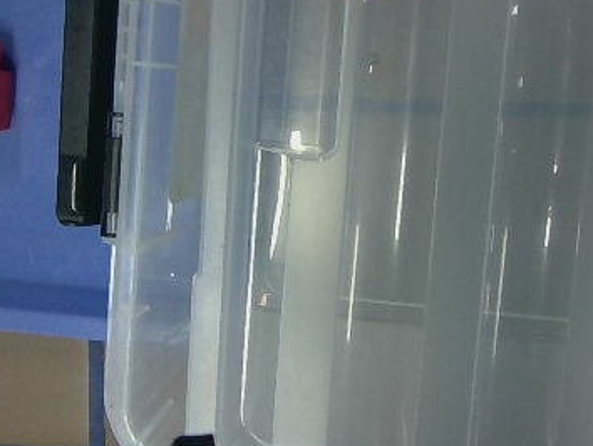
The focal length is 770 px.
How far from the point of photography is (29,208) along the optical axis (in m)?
0.519

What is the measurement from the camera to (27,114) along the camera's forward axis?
1.669 ft

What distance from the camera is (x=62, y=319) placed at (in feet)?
1.670

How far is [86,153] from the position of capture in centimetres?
34.5

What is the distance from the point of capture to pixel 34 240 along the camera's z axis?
0.522 m

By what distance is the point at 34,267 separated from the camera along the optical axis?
52.5cm

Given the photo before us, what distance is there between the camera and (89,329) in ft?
1.665
